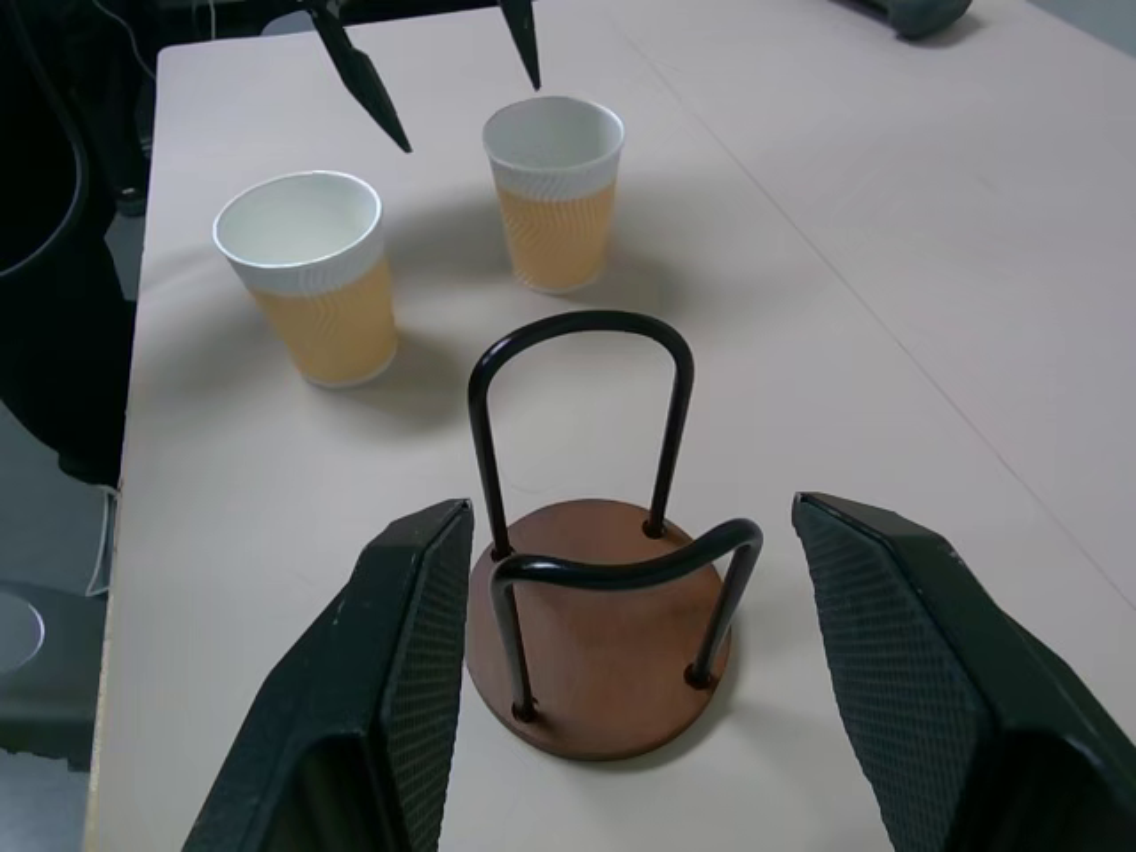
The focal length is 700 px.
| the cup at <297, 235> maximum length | 0.102 meters |
